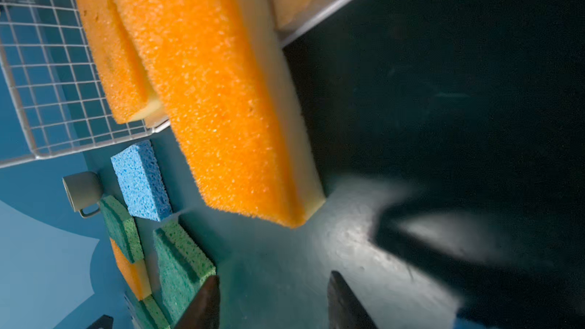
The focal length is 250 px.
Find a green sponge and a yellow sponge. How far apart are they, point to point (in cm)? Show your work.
Green sponge: at (119, 221), depth: about 35.6 cm
Yellow sponge: at (134, 271), depth: about 38.7 cm
Offset across the image: about 8.1 cm
Depth offset = 38.7 - 35.6 = 3.1 cm
Distance = sqrt(offset across the image^2 + depth offset^2) = sqrt(8.1^2 + 3.1^2) = 8.7 cm
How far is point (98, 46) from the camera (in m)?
0.170
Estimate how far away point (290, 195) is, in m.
0.091
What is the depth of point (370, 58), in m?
0.081
